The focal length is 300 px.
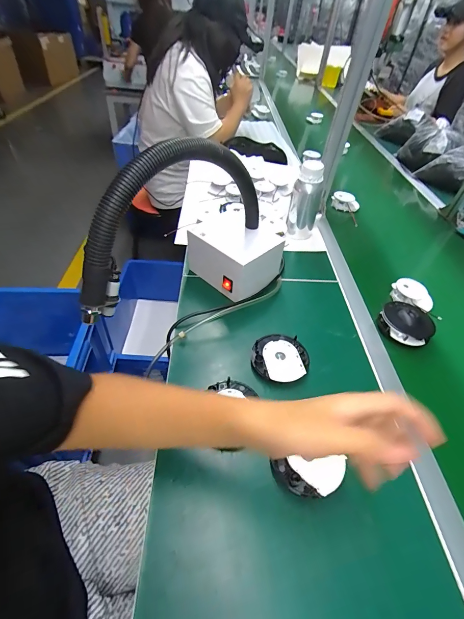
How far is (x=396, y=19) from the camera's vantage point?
152.9 centimetres

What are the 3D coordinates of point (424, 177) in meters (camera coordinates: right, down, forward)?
(0.729, -0.501, 1.136)

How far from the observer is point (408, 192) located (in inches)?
49.13

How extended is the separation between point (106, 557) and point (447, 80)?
237.3cm

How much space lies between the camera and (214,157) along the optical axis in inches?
17.22

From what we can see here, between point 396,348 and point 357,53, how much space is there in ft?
2.42

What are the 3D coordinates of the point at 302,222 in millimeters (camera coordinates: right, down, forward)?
(181, -225, 771)

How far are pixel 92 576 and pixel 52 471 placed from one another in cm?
17.8

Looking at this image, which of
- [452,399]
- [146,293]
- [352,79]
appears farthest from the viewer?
[146,293]

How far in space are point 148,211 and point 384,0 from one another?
3.407ft

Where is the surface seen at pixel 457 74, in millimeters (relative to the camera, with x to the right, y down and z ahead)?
(1179, -1232, 1571)

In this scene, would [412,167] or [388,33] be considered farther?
[388,33]

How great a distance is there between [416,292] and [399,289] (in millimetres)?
35

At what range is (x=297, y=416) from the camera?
0.25 meters

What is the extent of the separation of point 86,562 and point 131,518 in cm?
7.5

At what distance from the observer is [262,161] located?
3.371 ft

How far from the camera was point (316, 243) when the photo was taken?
2.595 ft

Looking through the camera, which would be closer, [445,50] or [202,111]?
[202,111]

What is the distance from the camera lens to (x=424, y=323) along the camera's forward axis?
55.1cm

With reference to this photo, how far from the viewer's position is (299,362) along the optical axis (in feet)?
1.64

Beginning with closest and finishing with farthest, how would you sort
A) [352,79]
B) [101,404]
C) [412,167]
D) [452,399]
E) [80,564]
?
[101,404] → [80,564] → [352,79] → [452,399] → [412,167]

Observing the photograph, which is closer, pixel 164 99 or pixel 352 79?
pixel 352 79

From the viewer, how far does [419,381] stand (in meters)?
0.83
